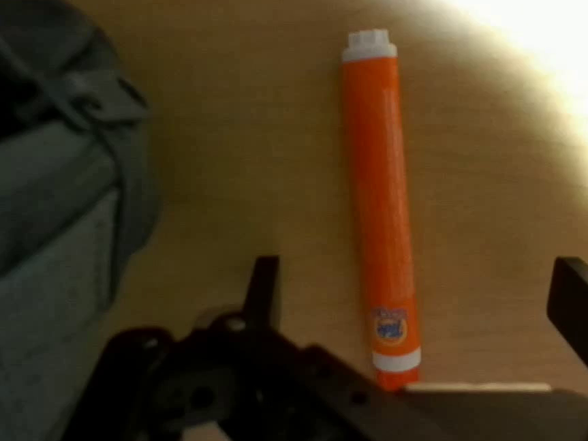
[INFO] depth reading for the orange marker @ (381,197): 0.153 meters
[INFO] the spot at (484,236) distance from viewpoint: 0.167 meters
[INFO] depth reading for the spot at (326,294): 0.169 meters
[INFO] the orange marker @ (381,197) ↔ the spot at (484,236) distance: 0.043 meters
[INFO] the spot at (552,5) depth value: 0.151 meters
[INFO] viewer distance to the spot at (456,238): 0.167 meters
